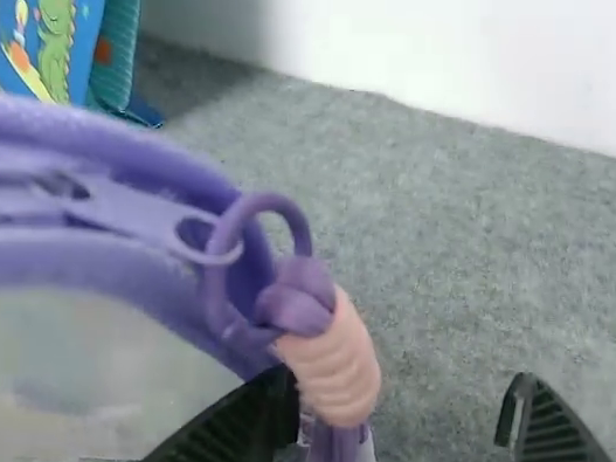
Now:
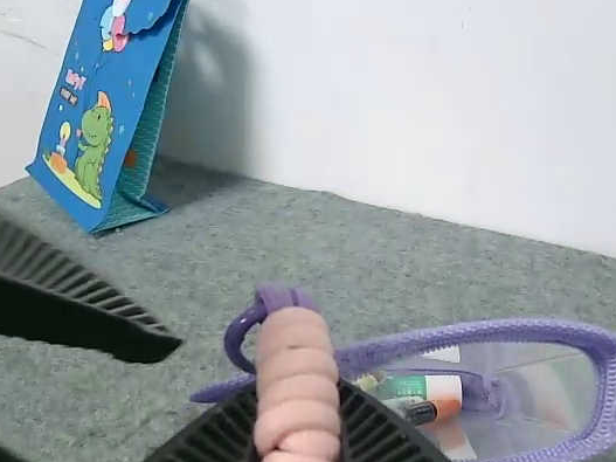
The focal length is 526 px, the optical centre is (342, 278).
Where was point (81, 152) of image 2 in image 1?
[43, 43]
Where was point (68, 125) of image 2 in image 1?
[24, 2]
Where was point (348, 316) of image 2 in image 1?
[407, 299]
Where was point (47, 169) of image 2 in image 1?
[8, 64]
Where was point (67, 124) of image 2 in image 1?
[22, 1]
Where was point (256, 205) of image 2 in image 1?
[278, 113]
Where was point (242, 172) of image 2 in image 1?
[260, 62]
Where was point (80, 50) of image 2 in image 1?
out of view
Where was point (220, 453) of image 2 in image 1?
on the gripper
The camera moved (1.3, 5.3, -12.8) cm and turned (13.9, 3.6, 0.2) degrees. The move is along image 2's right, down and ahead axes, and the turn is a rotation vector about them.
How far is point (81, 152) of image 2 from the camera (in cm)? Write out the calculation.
Same point in image 1: (43, 43)
Lens distortion: small
With the camera's turn undone = (43, 43) rotated by (-13.9, -3.6, -0.2) degrees = (21, 179)
Shift in x = 21 - 81 = -60 px
Pixels from centre = 21 - 342 = -321 px
Depth = (focal length × move right - pixels from centre × move ahead) / shift = (526 × 1.3 - (-321) × (-12.8)) / (-60) = (683.8 - 4108.8) / (-60) = -3425 / (-60) = 57.1 cm
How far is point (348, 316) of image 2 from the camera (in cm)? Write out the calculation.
Same point in image 1: (407, 299)
Lens distortion: small
With the camera's turn undone = (407, 299) rotated by (-13.9, -3.6, -0.2) degrees = (376, 430)
Shift in y = 430 - 316 = 114 px
Pixels from centre = 430 - 278 = 152 px
Depth = (focal length × move down - pixels from centre × move ahead) / shift = (526 × 5.3 - 152 × (-12.8)) / 114 = (2787.8 - (-1945.6)) / 114 = 4733.4 / 114 = 41.5 cm
